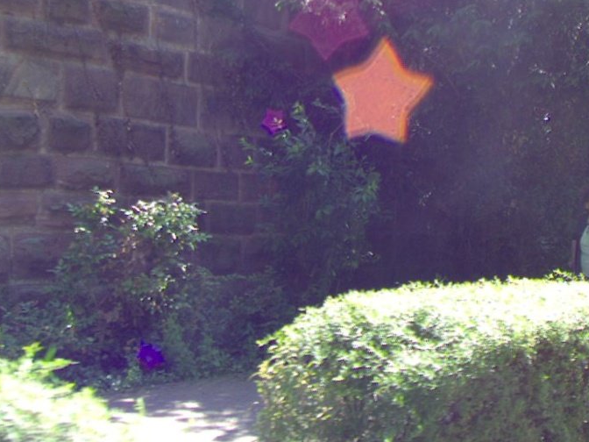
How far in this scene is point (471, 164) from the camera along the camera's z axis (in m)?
10.3

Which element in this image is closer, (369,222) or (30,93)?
(30,93)

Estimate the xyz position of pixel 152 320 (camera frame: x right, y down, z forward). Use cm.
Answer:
(-123, 83, 741)

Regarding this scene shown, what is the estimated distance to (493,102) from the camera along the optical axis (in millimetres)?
10601

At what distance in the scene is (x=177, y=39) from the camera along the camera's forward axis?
31.9 feet

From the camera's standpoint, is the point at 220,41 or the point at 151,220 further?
the point at 220,41

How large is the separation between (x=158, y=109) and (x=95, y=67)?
2.94 feet

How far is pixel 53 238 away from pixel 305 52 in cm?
433

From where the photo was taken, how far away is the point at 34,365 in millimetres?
6517

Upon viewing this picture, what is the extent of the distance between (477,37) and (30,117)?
177 inches

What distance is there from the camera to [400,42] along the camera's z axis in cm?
922

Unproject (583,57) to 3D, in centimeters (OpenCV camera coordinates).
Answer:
(327, -180, 1037)

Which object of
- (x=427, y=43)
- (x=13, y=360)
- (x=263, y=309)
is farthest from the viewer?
(x=427, y=43)

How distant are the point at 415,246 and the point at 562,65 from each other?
4.36 metres

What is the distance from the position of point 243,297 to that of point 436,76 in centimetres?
368

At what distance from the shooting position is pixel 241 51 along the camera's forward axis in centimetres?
1005

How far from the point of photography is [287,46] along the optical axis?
10.9 metres

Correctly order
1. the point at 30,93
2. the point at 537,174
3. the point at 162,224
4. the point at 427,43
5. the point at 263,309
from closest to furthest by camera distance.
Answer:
the point at 162,224 < the point at 30,93 < the point at 263,309 < the point at 427,43 < the point at 537,174

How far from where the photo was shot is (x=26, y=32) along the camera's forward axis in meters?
8.27

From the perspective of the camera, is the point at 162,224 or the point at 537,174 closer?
the point at 162,224

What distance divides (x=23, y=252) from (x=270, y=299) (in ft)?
8.62

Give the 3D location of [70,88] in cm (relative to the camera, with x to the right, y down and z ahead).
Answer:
(-228, -130, 866)

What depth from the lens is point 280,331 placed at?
8.58 meters
